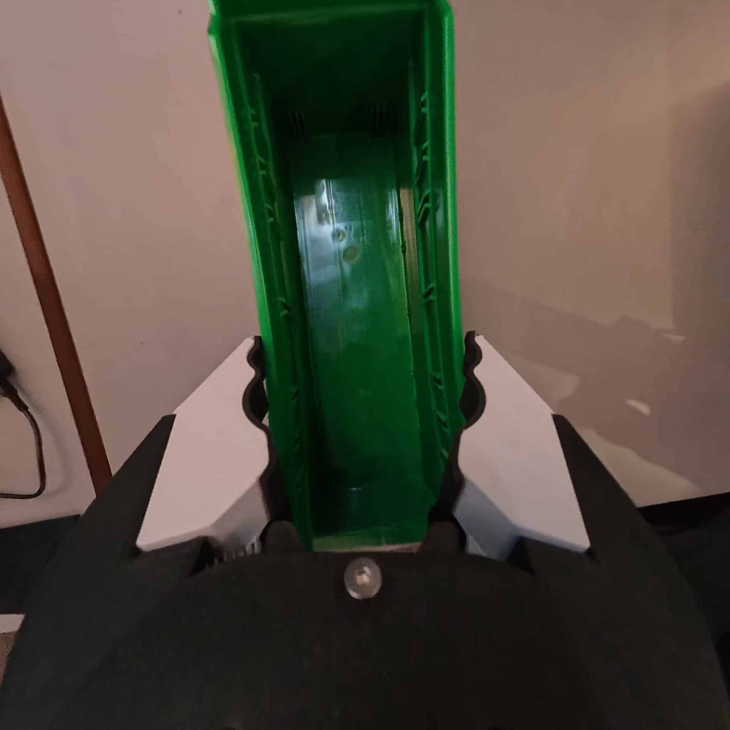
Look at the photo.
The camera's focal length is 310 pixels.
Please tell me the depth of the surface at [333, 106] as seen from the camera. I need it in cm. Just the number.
18.9
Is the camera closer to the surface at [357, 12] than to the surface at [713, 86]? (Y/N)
Y
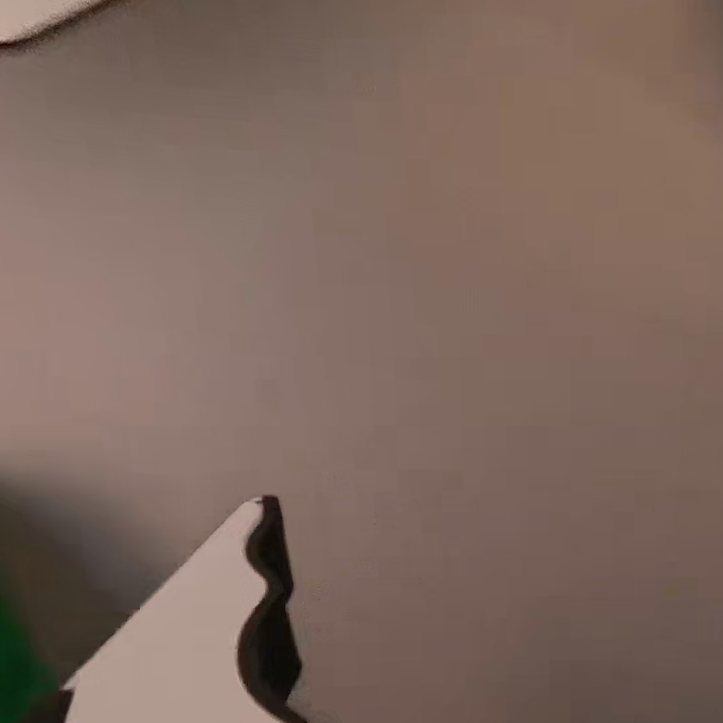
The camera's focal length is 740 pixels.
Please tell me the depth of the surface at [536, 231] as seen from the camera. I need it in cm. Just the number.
34.6
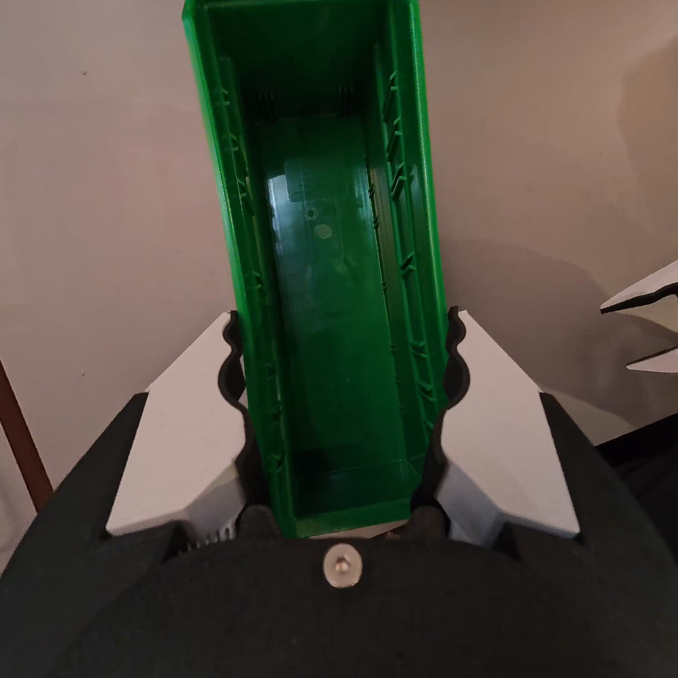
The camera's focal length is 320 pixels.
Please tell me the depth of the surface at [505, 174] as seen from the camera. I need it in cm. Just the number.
30.2
